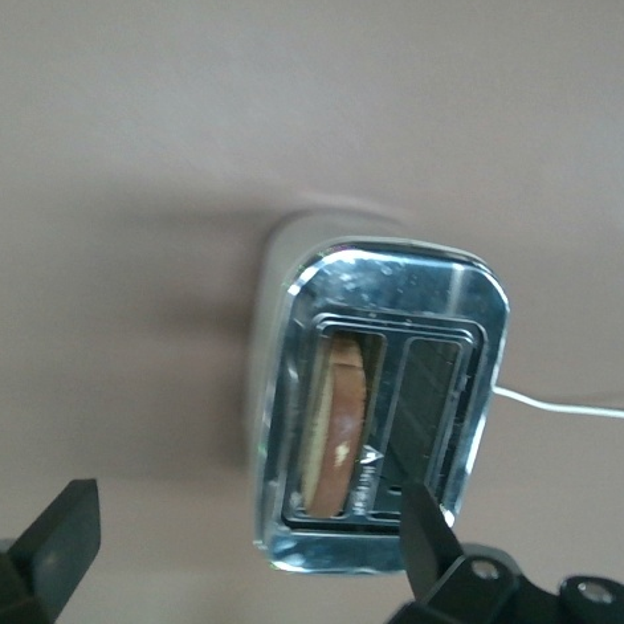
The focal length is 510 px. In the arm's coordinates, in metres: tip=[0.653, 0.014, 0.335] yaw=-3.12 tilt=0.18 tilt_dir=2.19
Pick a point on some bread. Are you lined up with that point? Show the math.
Bread: pixel (342, 423)
Going straight down, the gripper lands at: (237, 278)
Gap right in the image ≈ 0.060 m
Gap up in the image ≈ -0.053 m
Image right, in the arm's axes = (cos(yaw), sin(yaw)) = (cos(-3.12), sin(-3.12)) = (-1.000, -0.022)
Image up, in the arm's axes = (-sin(yaw), cos(yaw)) = (0.022, -1.000)
Move = gap right · image right + gap up · image up = 0.060 · (-1.000, -0.022) + (-0.053) · (0.022, -1.000) = (-0.061, 0.052) m
Goal = tip + move = (0.653, 0.014) + (-0.061, 0.052) = (0.592, 0.066) m
Length of the move = √((-0.061)² + 0.052²) = 0.080 m
Lined up (within 0.02 m)? 0.080 ≥ 0.02, so no
